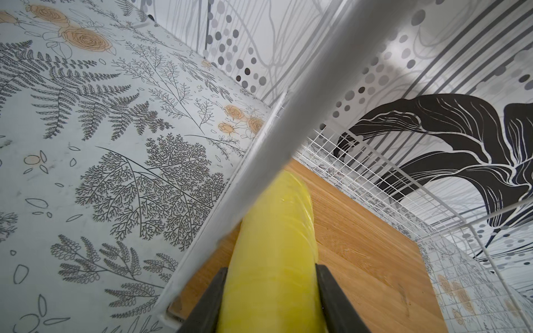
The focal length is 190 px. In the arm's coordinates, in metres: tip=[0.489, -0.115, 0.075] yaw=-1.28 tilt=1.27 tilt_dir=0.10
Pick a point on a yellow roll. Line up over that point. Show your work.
Yellow roll: at (252, 310)
Spot straight below the gripper: (270, 273)
Offset right in the picture ≈ -0.018 m
Offset up in the picture ≈ -0.018 m
Picture right, in the arm's axes = (cos(yaw), sin(yaw)) = (cos(-1.28), sin(-1.28)) = (0.287, -0.958)
Picture up, in the arm's axes = (-sin(yaw), cos(yaw)) = (0.958, 0.287)
Move = offset right · picture right + offset up · picture up = -0.018 · (0.287, -0.958) + (-0.018) · (0.958, 0.287) = (-0.022, 0.012) m
Goal = tip + move = (0.489, -0.115) + (-0.022, 0.012) = (0.467, -0.103) m
Distance to move = √((-0.022)² + 0.012²) = 0.025 m
Lined up already (within 0.02 m)? 0.025 ≥ 0.02, so no
